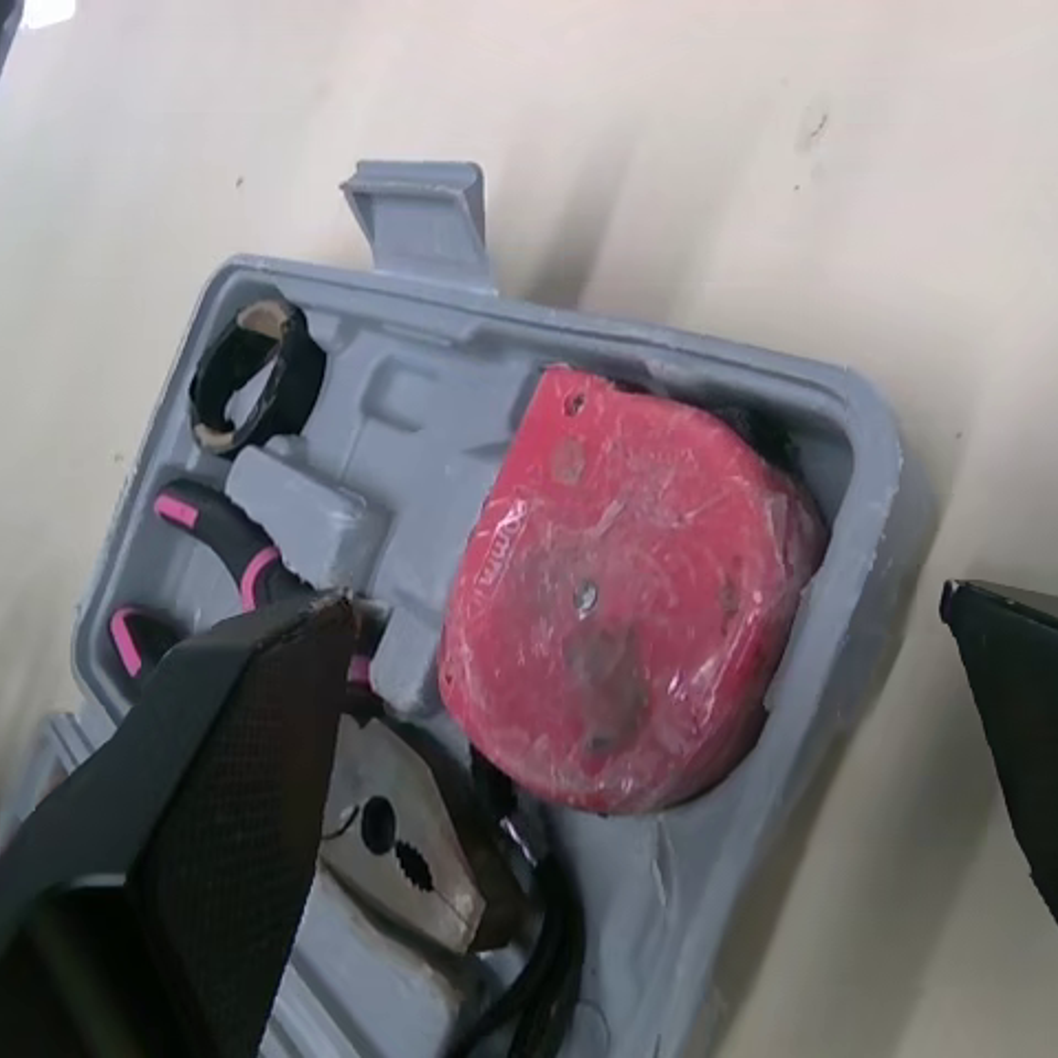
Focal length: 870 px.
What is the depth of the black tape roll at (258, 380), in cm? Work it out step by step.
Real span ≈ 4.1 cm
Edge pixels: (221, 456), (295, 308)
Apparent span = √((295 - 221)² + (456 - 308)²) = 165 px
Depth = focal length × real span / apparent span = 870 × 4.1 / 165 = 21.6 cm
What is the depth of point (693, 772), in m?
0.11
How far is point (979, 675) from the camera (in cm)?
9.2
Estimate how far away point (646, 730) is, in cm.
11.2
